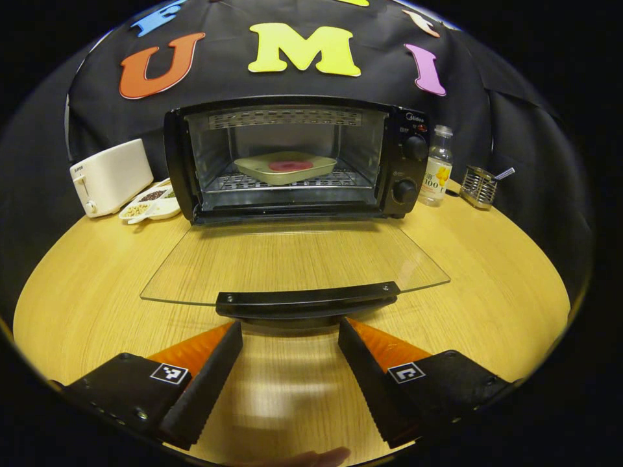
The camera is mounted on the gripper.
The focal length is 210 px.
Give the depth of the black electric oven located at (x=295, y=158) relative to the camera. Use centimeters. A rough figure will do. 34cm.
What's the range from the camera to the small bottle located at (x=437, y=171) in centimeters? A rough figure will do. That's 31cm.
Which sits further from the lens, the surface at (x=393, y=227) or the surface at (x=371, y=281)? The surface at (x=393, y=227), by depth.
How far is the snack dish located at (x=151, y=204) from me, looking through this camera in centimeters? A rough figure will do. 30cm, roughly.
What's the distance from my viewpoint to the surface at (x=293, y=177) in centimeters? A rough figure will do. I'd say 27cm.
Compared with the surface at (x=228, y=296), is the surface at (x=411, y=316) farther from the camera? Yes or no? yes
Looking at this photo, is the surface at (x=428, y=166) farther from the camera than the surface at (x=268, y=385)? Yes or no? yes
